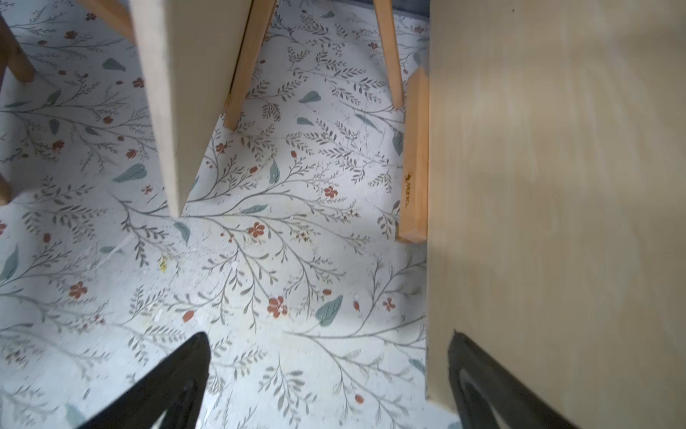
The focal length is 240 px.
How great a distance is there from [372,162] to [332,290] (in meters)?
0.153

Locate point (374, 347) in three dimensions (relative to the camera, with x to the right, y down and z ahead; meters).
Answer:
(0.040, 0.121, 0.228)

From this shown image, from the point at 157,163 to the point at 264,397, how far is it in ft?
0.825

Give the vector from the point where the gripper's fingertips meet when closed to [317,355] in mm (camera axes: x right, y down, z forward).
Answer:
(-15, 73, 126)

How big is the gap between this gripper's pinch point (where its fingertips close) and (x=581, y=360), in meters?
0.119

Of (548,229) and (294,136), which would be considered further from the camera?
(294,136)

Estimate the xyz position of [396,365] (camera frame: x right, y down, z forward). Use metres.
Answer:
(0.059, 0.135, 0.224)

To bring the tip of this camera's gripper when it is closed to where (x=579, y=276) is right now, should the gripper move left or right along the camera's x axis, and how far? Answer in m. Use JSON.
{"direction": "right", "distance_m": 0.124}

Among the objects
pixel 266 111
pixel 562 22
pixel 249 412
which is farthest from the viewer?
pixel 266 111

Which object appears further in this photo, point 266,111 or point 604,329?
point 266,111

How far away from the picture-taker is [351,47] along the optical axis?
376 millimetres

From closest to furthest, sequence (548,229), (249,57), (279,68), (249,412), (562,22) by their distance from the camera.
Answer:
(548,229), (562,22), (249,412), (249,57), (279,68)

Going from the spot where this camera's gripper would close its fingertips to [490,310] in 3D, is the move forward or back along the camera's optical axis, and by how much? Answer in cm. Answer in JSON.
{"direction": "forward", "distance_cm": 5.8}

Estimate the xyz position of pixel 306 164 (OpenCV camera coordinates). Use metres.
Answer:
(-0.032, -0.052, 0.293)

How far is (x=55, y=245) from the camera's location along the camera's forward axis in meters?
0.233

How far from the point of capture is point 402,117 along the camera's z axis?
334 mm

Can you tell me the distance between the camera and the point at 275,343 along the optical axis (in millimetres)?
221

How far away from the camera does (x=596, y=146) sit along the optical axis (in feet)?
0.423

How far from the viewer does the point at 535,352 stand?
0.128 meters

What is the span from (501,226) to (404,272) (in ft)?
0.376

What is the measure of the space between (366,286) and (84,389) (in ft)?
0.822

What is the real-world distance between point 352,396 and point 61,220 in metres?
0.324

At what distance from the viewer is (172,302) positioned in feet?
0.739

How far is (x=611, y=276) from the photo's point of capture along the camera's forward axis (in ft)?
0.368

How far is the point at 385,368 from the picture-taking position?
0.730ft

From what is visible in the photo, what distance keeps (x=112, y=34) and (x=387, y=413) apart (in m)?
0.548

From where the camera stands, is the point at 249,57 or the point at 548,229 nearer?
the point at 548,229
